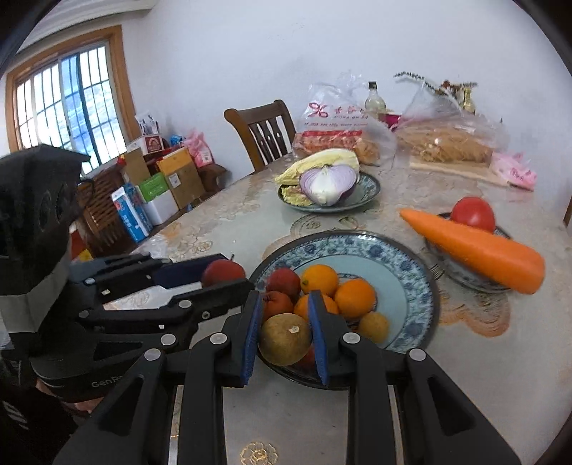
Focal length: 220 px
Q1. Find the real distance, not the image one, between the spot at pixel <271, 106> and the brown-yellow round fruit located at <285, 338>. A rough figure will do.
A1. About 104 cm

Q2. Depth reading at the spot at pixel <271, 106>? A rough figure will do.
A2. About 89 cm

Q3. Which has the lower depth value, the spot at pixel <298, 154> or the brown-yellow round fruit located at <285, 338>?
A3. The brown-yellow round fruit located at <285, 338>

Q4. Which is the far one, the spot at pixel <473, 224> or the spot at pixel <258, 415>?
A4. The spot at pixel <473, 224>

